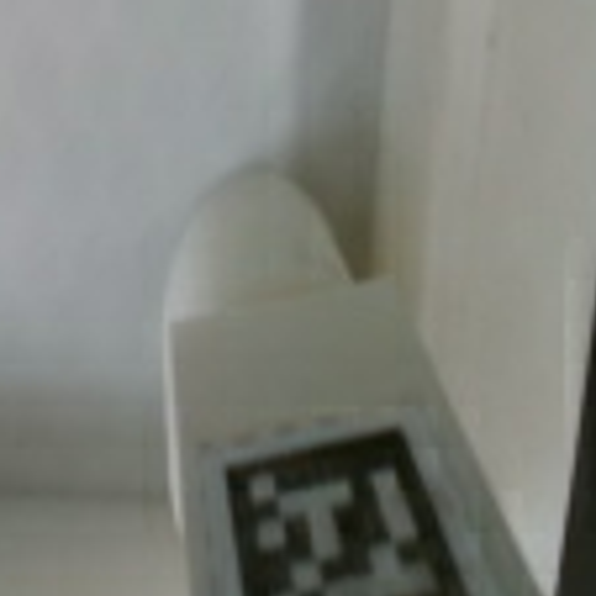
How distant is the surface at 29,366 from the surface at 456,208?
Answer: Approx. 7.2 centimetres
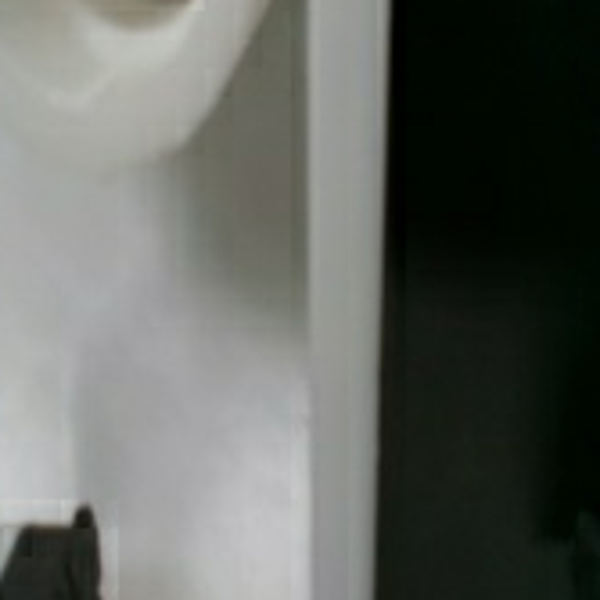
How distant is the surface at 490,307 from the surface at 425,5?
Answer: Approx. 2.6 centimetres
